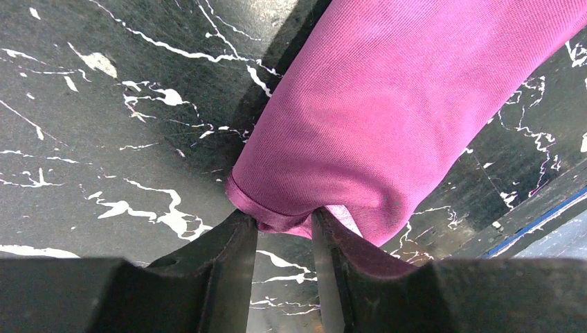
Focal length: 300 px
Should the end effector go left or right so it's aligned with the purple cloth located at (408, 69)?
Answer:
Should be right.
